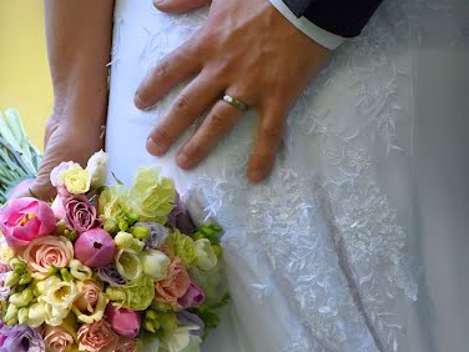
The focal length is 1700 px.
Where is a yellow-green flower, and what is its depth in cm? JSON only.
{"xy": [152, 194], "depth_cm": 144.7}
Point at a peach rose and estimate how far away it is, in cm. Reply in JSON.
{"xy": [174, 283], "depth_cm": 145.6}
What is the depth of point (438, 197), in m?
1.50
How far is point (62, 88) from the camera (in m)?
1.61
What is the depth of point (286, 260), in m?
1.48
